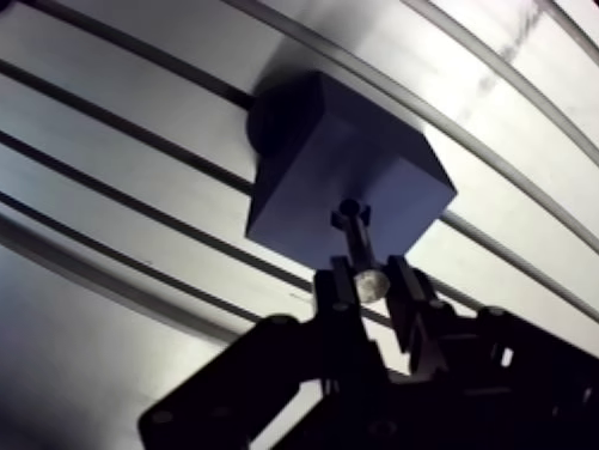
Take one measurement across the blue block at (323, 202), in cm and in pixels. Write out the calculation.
Physical span ≈ 9.3 cm
Edge pixels: (291, 259), (378, 106)
Apparent span = sqrt((378 - 291)^2 + (259 - 106)^2) = 176 px
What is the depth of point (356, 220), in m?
0.197
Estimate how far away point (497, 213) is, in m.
0.291
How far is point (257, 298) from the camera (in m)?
0.340
